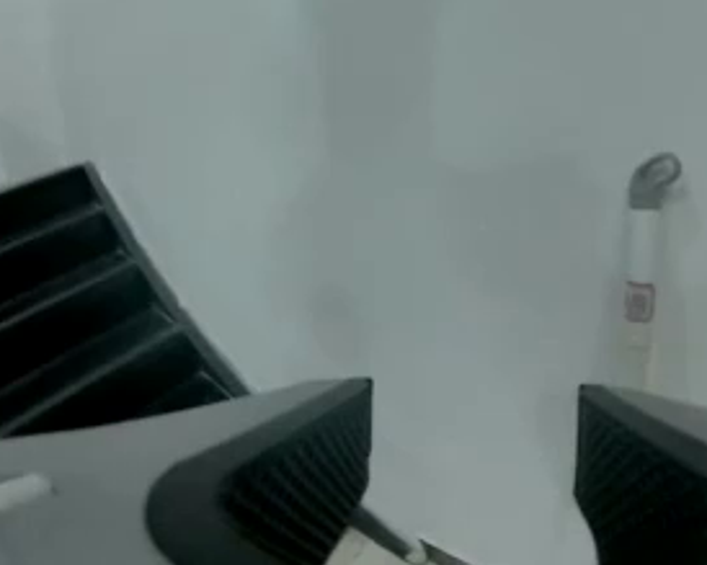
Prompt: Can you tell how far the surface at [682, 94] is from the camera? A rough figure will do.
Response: Approx. 16 cm.

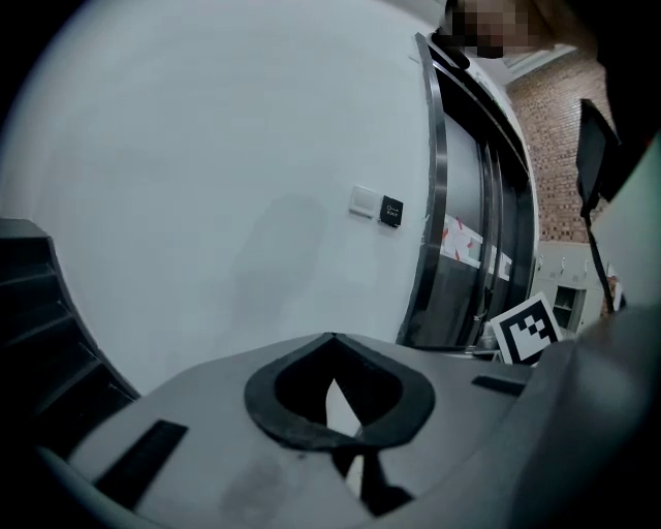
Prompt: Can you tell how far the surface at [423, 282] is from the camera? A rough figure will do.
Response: Approx. 51 cm.

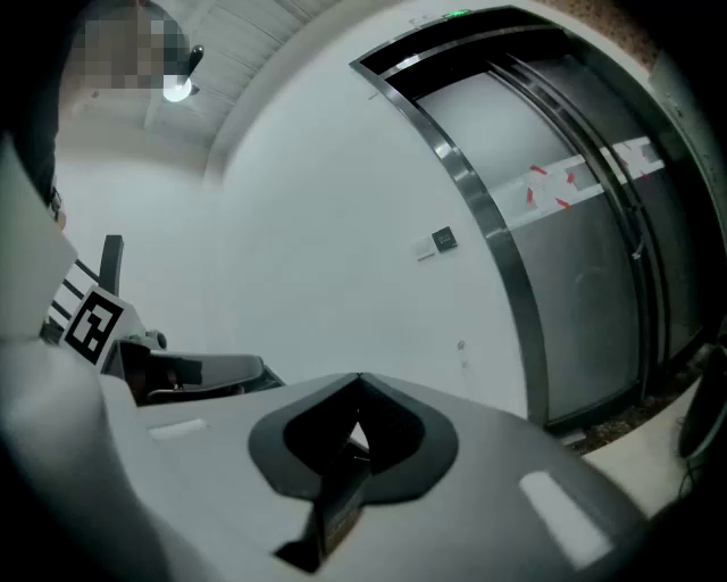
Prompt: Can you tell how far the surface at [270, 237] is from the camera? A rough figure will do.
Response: Approx. 125 cm.

